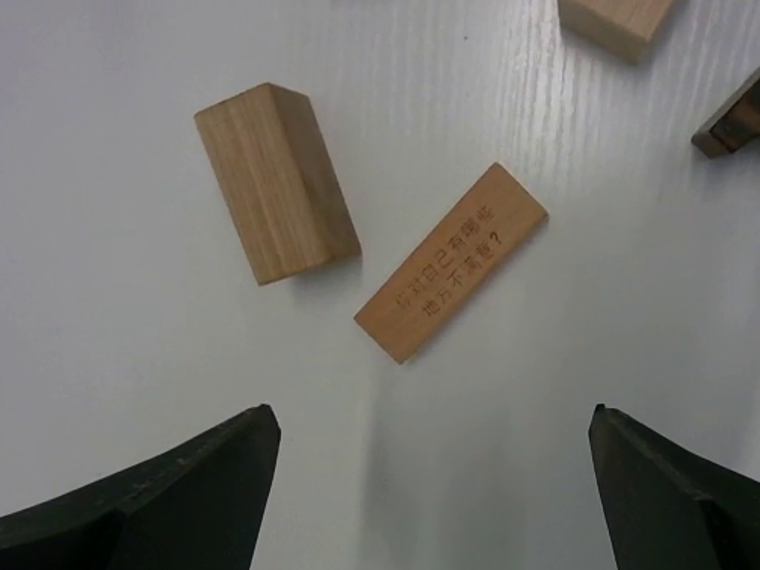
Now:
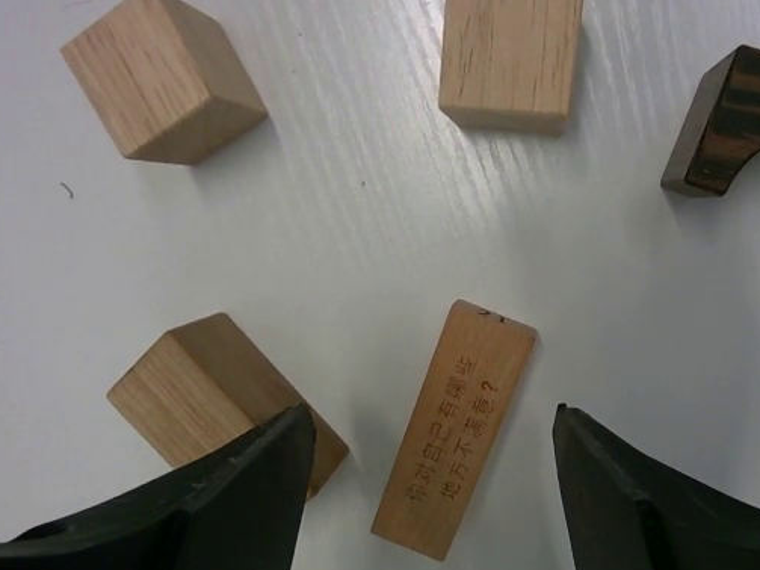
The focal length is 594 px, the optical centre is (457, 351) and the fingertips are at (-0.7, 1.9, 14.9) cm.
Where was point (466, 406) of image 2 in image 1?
[471, 246]
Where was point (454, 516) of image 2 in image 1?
[424, 330]
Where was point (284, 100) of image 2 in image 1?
out of view
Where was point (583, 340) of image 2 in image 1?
[580, 237]
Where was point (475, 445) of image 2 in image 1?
[465, 280]
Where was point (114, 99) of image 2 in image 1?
out of view
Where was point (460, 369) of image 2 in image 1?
[479, 215]
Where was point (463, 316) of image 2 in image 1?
[497, 177]
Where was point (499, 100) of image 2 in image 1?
[604, 7]
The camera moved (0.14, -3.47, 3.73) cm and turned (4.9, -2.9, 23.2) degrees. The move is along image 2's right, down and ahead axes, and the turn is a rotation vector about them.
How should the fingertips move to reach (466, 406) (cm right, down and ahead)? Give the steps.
In image 1: (471, 246)
Lens distortion: small
Corrected for the turn = (471, 246) rotated by (-4.9, 2.9, -23.2) degrees = (468, 293)
Shift in y = 293 - 406 = -113 px
Pixels from centre = 293 - 351 = -58 px
Depth = (focal length · move down - pixels from centre · move ahead) / shift = (594 · (-3.47) - (-58) · 3.73) / (-113) = (-2061.18 - (-216.34)) / (-113) = -1844.84 / (-113) = 16.3 cm
Right of the camera = (x - centre x) · depth / focal length = (466 - 457) · 16.3 / 594 = 0.2 cm
Down from the camera = (y - centre y) · depth / focal length = (406 - 351) · 16.3 / 594 = 1.5 cm
From the fingertips = (right, down, depth) - fingertips = (0.2, 1.5, 16.3) - (-0.7, 1.9, 14.9) = (0.9, -0.4, 1.4) cm
If I closed now, would that point be between the fingertips? maybe
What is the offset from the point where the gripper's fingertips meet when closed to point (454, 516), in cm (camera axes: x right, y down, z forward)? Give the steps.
In image 1: (424, 330)
Lens distortion: small
Corrected for the turn = (424, 330) rotated by (-4.9, 2.9, -23.2) degrees = (458, 388)
Shift in y = 388 - 516 = -128 px
Pixels from centre = 388 - 351 = 37 px
Depth = (focal length · move down - pixels from centre · move ahead) / shift = (594 · (-3.47) - 37 · 3.73) / (-128) = (-2061.18 - 138.01) / (-128) = -2199.19 / (-128) = 17.2 cm
Right of the camera = (x - centre x) · depth / focal length = (454 - 457) · 17.2 / 594 = -0.1 cm
Down from the camera = (y - centre y) · depth / focal length = (516 - 351) · 17.2 / 594 = 4.8 cm
From the fingertips = (right, down, depth) - fingertips = (-0.1, 4.8, 17.2) - (-0.7, 1.9, 14.9) = (0.6, 2.9, 2.3) cm
If I closed now, would that point be between the fingertips? no
